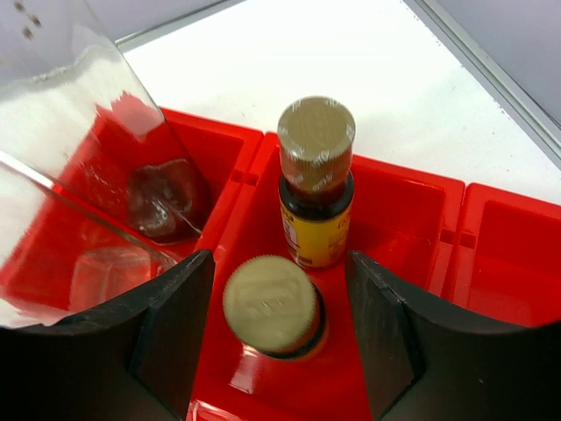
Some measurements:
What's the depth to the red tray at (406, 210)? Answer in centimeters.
About 21.1 centimeters
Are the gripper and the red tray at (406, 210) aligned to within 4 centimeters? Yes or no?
No
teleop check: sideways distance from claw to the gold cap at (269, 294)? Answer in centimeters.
Left by 0.2 centimeters
